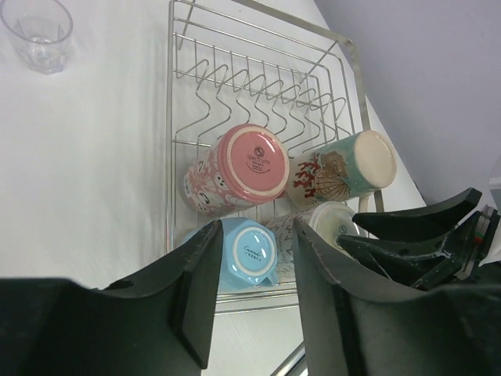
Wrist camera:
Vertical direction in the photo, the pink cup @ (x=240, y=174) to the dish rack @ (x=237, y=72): up.
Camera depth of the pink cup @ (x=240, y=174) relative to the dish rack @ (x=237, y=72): closer.
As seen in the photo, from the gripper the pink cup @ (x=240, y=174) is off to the left.
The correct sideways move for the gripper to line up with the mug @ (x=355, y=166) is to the right.
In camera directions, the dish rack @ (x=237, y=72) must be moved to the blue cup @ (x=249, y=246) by 0.02 m to the right, 0.25 m down and 0.22 m back.
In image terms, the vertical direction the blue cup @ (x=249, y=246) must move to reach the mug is up.
